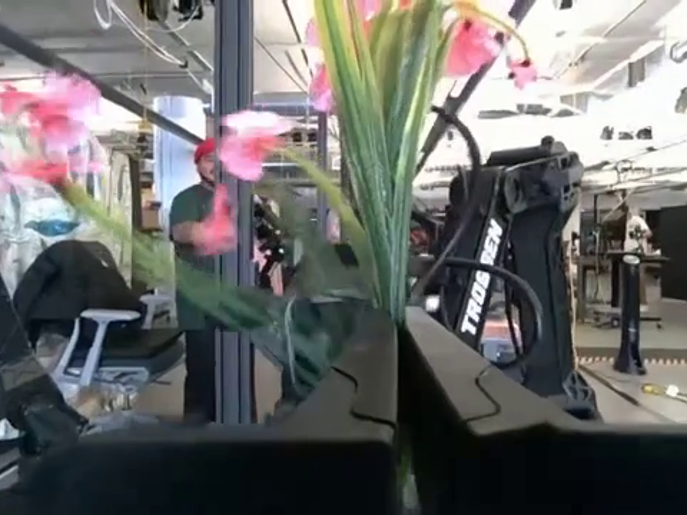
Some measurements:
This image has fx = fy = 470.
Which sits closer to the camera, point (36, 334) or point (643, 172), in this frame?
point (36, 334)
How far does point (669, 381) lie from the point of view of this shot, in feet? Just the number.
12
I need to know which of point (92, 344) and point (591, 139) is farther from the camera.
point (591, 139)
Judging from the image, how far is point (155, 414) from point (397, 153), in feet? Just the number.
10
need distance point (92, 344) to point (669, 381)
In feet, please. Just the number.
14
